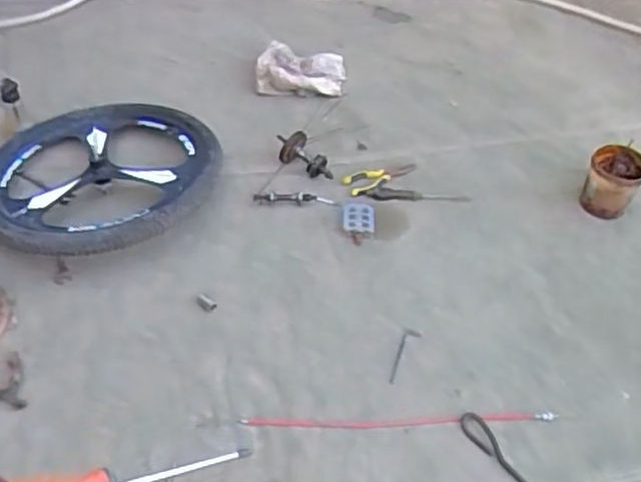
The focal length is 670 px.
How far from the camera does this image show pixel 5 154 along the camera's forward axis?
1562mm

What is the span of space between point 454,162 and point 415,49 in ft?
1.20

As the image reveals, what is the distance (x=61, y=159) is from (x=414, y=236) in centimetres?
85.2

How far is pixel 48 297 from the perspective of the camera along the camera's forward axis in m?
1.34

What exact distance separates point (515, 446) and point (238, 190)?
84.3 cm

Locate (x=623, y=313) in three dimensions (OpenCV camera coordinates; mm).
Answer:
(595, 142, 1305)

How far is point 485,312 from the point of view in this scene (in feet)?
4.24

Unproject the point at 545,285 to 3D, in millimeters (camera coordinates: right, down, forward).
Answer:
(449, 88, 1331)

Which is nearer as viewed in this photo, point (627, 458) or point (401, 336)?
point (627, 458)

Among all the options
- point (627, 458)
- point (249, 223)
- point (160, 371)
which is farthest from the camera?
point (249, 223)

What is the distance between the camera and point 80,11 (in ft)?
6.58

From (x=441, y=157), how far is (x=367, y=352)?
550 millimetres

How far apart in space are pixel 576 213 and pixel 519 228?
12.6cm

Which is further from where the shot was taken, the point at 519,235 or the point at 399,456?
the point at 519,235

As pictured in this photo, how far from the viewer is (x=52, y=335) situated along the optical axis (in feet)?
4.18

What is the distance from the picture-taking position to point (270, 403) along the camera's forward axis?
1.22 meters

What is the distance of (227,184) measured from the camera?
157.3cm

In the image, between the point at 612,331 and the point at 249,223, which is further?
the point at 249,223

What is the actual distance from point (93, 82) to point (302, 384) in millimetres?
1033

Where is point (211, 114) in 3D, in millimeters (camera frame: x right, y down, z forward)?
(-277, -322, 1720)

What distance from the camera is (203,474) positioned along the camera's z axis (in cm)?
108.8

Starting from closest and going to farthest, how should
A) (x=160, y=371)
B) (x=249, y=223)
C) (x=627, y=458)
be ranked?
(x=627, y=458) → (x=160, y=371) → (x=249, y=223)

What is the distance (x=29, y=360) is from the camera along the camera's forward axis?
48.74 inches
